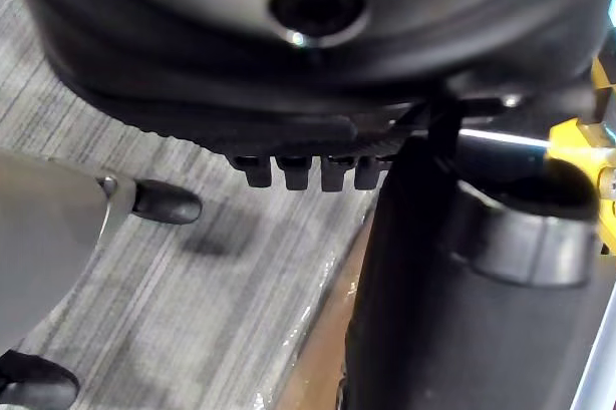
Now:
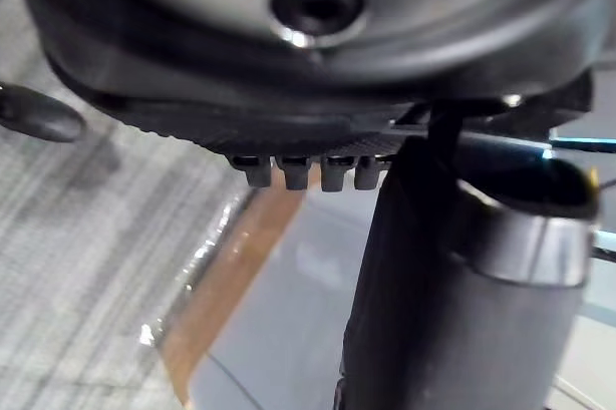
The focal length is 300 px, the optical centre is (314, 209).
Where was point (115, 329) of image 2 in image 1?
[232, 399]
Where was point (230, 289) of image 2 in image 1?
[338, 359]
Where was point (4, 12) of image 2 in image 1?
hidden
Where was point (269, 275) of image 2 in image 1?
hidden
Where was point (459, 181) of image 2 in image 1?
on the gripper
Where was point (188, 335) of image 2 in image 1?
[298, 405]
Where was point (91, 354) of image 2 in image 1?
out of view
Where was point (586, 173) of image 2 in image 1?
on the gripper
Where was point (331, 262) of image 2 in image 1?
hidden
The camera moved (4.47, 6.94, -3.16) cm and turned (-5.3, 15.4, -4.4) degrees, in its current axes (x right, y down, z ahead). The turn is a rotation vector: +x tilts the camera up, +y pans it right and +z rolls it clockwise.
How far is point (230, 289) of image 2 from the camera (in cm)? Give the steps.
Match in image 1: (338, 359)
Lens distortion: small
With the camera's turn undone = (338, 359) rotated by (5.3, -15.4, 4.4) degrees = (247, 326)
Shift in y = 326 - 289 = 37 px
Pixels from centre = 326 - 209 = 117 px
Depth = (focal length × move down - pixels from centre × move ahead) / shift = (300 × 6.94 - 117 × (-3.16)) / 37 = (2082 - (-369.72)) / 37 = 2451.72 / 37 = 66.3 cm
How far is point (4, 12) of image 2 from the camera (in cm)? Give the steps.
Match in image 1: hidden, so can't triangulate
Estimated depth ≈ 43.1 cm
